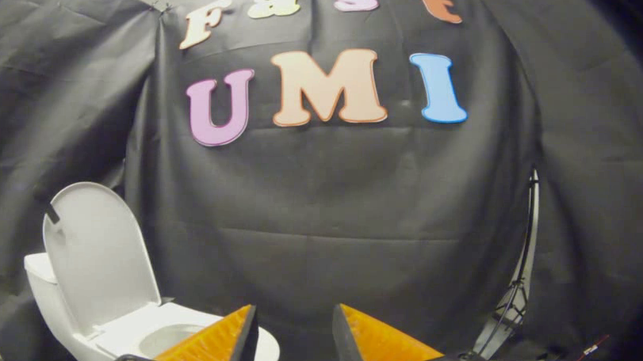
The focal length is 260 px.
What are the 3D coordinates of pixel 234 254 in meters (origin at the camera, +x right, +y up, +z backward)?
(-0.296, -0.290, -0.805)

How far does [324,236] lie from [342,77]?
0.61 m

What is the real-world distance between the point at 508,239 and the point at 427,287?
368 mm

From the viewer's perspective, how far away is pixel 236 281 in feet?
2.62

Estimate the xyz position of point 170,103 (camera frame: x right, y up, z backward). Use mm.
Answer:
(-628, 388, -894)

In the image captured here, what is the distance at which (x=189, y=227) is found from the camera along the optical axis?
2.742 ft

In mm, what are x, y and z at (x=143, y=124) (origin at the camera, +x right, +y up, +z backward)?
(-741, 286, -859)

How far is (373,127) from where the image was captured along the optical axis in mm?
786

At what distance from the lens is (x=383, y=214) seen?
29.89 inches

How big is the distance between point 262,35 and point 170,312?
1.17 metres

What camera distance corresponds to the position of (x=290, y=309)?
0.77 meters

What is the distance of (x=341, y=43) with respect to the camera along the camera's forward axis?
0.82 metres

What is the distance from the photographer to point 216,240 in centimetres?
81.7

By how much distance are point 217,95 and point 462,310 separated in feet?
4.29

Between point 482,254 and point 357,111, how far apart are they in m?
0.70

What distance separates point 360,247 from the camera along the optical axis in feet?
2.49

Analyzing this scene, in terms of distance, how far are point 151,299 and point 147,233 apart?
0.40m

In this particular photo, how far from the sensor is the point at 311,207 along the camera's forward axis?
78.7 centimetres
